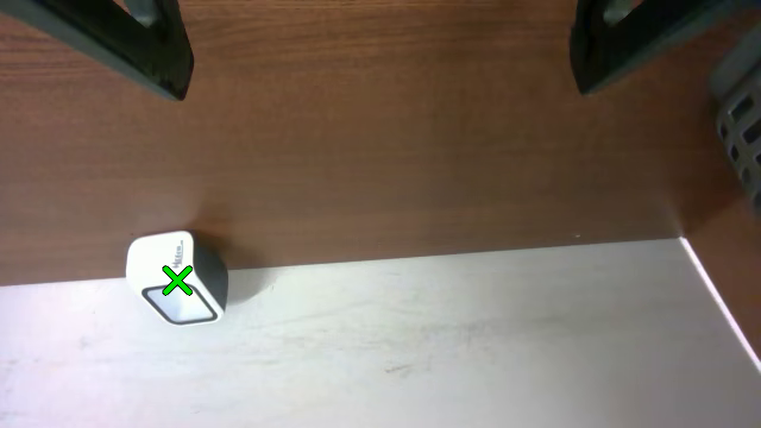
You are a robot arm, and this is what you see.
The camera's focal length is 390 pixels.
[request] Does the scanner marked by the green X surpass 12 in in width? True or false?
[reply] false
